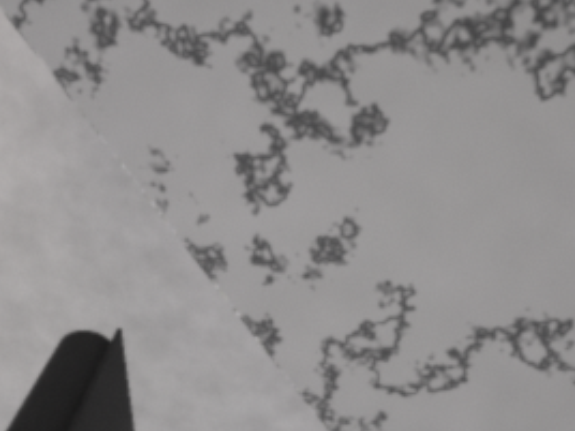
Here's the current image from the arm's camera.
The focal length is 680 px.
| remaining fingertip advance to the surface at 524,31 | 9.5 cm. |
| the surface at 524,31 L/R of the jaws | Right. |
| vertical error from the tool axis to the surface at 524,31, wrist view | Up by 4.3 cm. |
